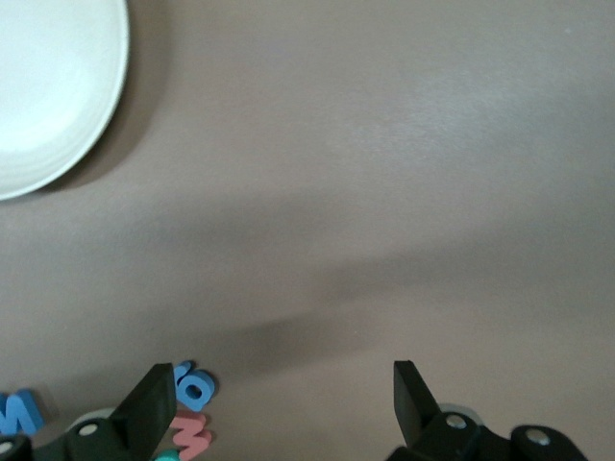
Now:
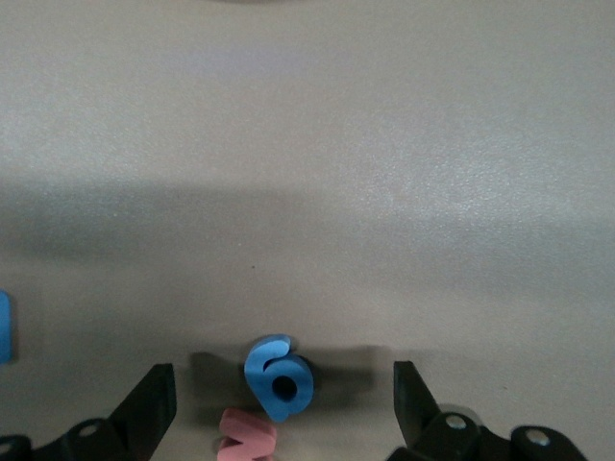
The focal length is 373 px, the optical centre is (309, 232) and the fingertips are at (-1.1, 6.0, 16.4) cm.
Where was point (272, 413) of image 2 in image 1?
[192, 407]
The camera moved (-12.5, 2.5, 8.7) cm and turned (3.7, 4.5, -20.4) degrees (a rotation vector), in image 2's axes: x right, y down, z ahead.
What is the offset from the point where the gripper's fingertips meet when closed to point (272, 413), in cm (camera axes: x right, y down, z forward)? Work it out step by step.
Match in image 1: (192, 407)
Lens distortion: small
Without the rotation = (192, 407) rotated by (-3.7, -4.5, 20.4) degrees = (93, 382)
Disparity in x = 93 - 272 = -179 px
Pixels from centre = 93 - 309 = -216 px
Depth = (focal length · move right - pixels from centre · move ahead) / disparity = (373 · (-12.5) - (-216) · 8.7) / (-179) = (-4662.5 - (-1879.2)) / (-179) = -2783.3 / (-179) = 15.5 cm
Right of the camera = (x - centre x) · depth / focal length = (272 - 309) · 15.5 / 373 = -1.5 cm
Down from the camera = (y - centre y) · depth / focal length = (413 - 232) · 15.5 / 373 = 7.5 cm
From the fingertips = (right, down, depth) - fingertips = (-1.5, 7.5, 15.5) - (-1.1, 6.0, 16.4) = (-0.4, 1.5, -0.9) cm
Between the fingers? maybe
